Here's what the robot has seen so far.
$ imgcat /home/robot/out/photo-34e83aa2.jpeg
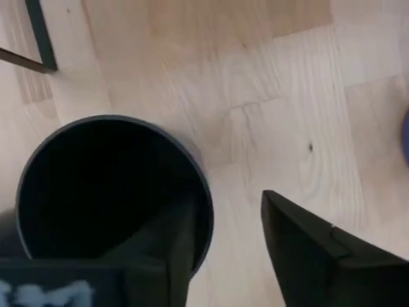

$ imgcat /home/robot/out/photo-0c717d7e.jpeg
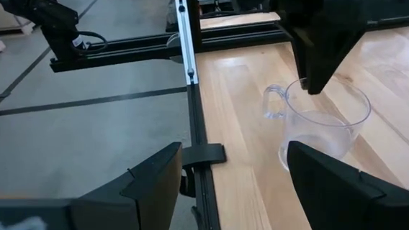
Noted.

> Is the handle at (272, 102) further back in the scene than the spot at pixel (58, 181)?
No
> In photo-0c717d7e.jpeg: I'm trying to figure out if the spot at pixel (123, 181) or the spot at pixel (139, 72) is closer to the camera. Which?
The spot at pixel (123, 181)
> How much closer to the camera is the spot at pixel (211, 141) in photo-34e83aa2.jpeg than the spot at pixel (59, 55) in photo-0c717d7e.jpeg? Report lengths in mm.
221 millimetres
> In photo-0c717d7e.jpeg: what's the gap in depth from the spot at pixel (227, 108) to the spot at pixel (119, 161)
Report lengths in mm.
1040 millimetres
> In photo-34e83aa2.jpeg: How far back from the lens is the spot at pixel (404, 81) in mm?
219 millimetres
